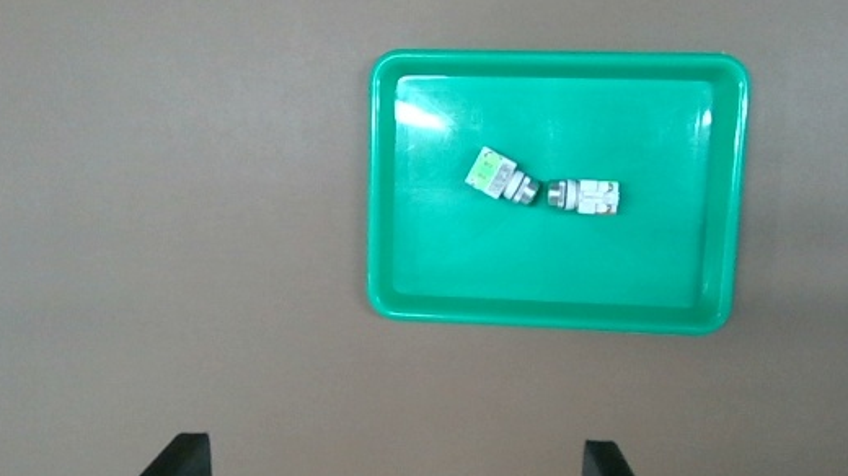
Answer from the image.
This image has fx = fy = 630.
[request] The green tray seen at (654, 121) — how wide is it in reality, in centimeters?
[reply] It measures about 33.7 centimeters.
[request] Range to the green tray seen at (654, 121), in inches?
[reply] Maybe 22.9 inches.
